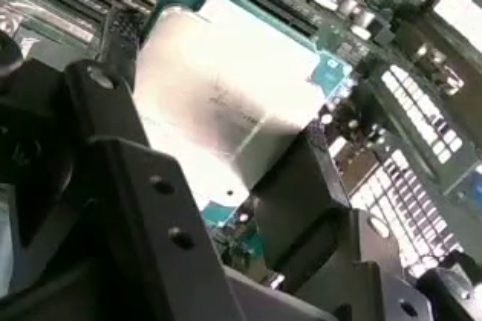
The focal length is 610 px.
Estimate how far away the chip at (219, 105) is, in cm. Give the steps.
Actual size ≈ 4.3 cm
Opposite edges: (141, 53), (285, 149)
Apparent size = √((285 - 141)² + (149 - 53)²) = 173 px
Distance = focal length × actual size / apparent size = 610 × 4.3 / 173 = 15.2 cm
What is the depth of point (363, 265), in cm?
11.0
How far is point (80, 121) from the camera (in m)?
0.10
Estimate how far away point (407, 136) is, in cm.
27.8
